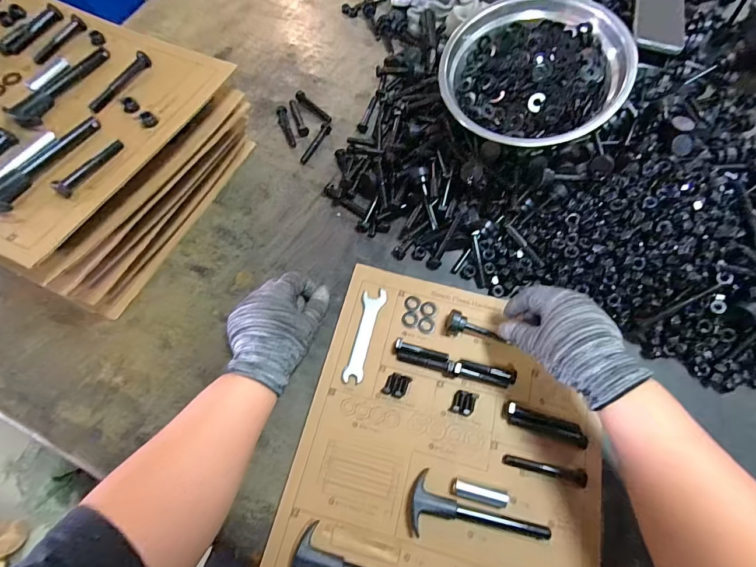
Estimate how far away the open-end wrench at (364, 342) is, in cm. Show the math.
Edges: (380, 288), (356, 384)
Physical size parallel to the image plane ≈ 11.4 cm
Size in pixels = √((380 − 356)² + (384 − 288)²) = 99 px
Focal length ≈ 370 px
Distance from the camera = focal length × physical size ÷ size in pixels = 370 × 11.4 ÷ 99 = 42.6 cm
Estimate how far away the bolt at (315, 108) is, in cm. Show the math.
Edges: (295, 93), (329, 123)
Physical size parallel to the image plane ≈ 6.9 cm
Size in pixels = √((329 − 295)² + (123 − 93)²) = 45 px
Distance from the camera = focal length × physical size ÷ size in pixels = 370 × 6.9 ÷ 45 = 56.7 cm
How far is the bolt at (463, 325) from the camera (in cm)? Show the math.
Edges: (445, 333), (506, 342)
Physical size parallel to the image plane ≈ 7.1 cm
Size in pixels = √((506 − 445)² + (342 − 333)²) = 62 px
Distance from the camera = focal length × physical size ÷ size in pixels = 370 × 7.1 ÷ 62 = 42.4 cm
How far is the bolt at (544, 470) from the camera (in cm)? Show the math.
Edges: (504, 455), (587, 480)
Physical size parallel to the image plane ≈ 8.7 cm
Size in pixels = √((587 − 504)² + (480 − 455)²) = 87 px
Distance from the camera = focal length × physical size ÷ size in pixels = 370 × 8.7 ÷ 87 = 37.0 cm
